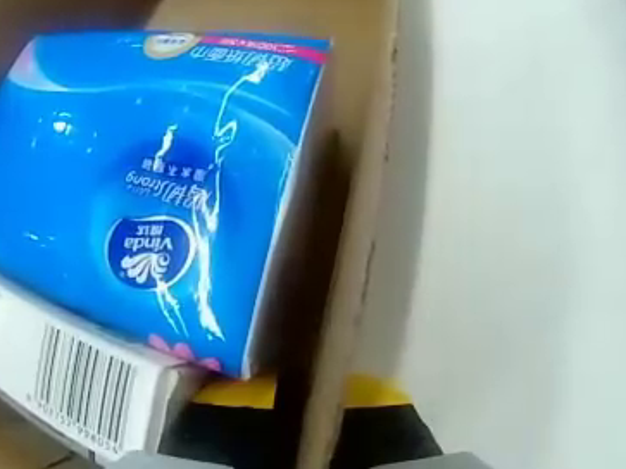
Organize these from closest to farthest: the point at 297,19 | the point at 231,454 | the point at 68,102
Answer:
1. the point at 231,454
2. the point at 68,102
3. the point at 297,19

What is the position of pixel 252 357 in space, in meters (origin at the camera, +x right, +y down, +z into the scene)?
(-0.014, 0.028, 0.080)

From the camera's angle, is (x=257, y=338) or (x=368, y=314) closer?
(x=257, y=338)

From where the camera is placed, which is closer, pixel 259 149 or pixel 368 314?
pixel 259 149

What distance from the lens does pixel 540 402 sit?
0.391 ft

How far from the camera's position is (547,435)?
11.5cm

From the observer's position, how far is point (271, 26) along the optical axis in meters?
0.167

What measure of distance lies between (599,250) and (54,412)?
0.700ft

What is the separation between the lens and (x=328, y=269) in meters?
0.134

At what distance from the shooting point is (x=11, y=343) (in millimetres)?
69

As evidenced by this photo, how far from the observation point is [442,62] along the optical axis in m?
0.160

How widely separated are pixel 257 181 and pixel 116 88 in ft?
0.181

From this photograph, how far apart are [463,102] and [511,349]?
112 millimetres

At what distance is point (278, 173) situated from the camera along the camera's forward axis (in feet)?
0.274

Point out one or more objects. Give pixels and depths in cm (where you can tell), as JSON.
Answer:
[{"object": "open box", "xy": [364, 137]}, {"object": "blue tissue pack", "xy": [145, 197], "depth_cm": 8.2}]

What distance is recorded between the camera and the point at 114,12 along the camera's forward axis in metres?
0.155

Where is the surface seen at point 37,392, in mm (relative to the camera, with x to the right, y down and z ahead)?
(-70, 42, 67)

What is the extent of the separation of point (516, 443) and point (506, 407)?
1.9cm
